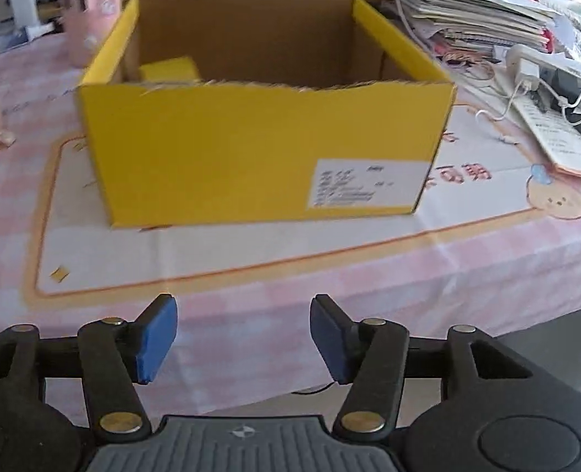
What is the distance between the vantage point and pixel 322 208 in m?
0.305

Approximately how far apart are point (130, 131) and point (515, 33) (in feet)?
2.184

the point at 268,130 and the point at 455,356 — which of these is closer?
the point at 455,356

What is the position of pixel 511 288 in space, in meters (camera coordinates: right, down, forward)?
(0.209, 0.052, 0.345)

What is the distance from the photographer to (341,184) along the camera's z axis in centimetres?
29.1

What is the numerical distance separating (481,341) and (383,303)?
21.0cm

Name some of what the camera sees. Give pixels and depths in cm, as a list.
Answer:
- power strip (548, 75): 50.6 cm
- pink cylinder (91, 0): 41.2 cm
- open yellow cardboard box (256, 154): 25.9 cm

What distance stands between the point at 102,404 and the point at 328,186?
0.808ft

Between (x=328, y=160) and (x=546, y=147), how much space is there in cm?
32.7

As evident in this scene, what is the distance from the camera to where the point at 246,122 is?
9.43 inches

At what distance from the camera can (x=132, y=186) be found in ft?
0.863

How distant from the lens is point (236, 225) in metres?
0.303

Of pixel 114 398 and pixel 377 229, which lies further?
pixel 377 229

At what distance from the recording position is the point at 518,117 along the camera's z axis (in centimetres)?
48.2

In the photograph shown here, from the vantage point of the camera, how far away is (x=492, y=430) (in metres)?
0.055

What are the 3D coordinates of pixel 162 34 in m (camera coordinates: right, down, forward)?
(-0.131, -0.211, 0.379)

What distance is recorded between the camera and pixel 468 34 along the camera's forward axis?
590 millimetres

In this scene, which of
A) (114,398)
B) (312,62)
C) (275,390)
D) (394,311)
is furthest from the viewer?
(312,62)
